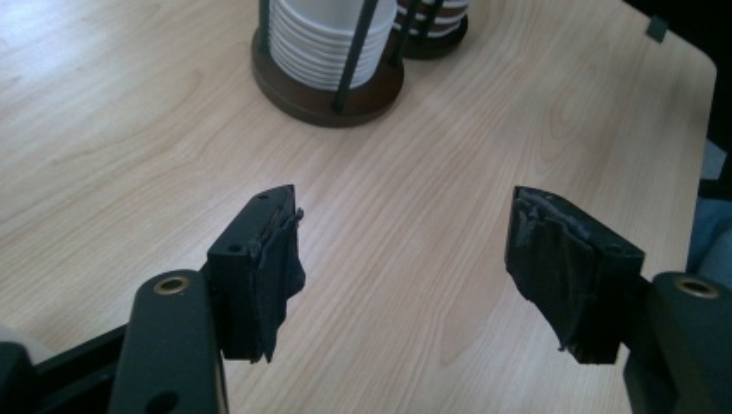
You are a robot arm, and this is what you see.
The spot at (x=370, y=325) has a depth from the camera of 0.196 m.
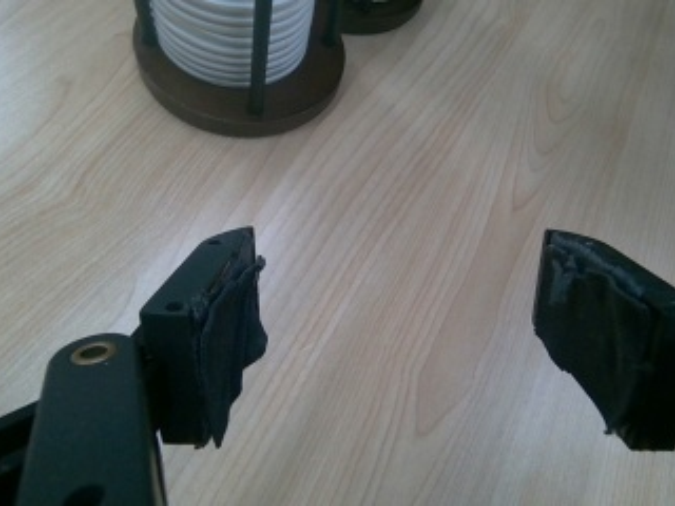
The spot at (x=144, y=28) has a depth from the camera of 0.217 m.
